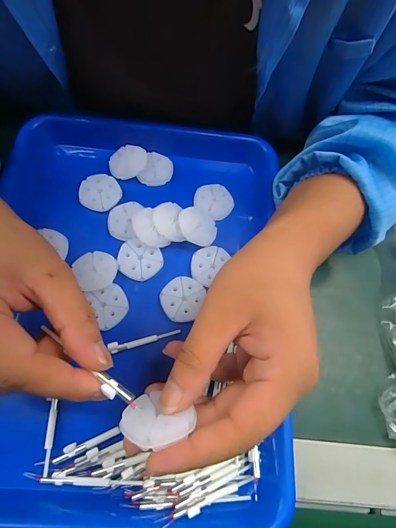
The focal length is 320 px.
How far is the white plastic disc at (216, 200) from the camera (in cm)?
31.1
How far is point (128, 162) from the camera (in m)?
0.31
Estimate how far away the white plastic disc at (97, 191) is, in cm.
30.3
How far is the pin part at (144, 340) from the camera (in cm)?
26.0
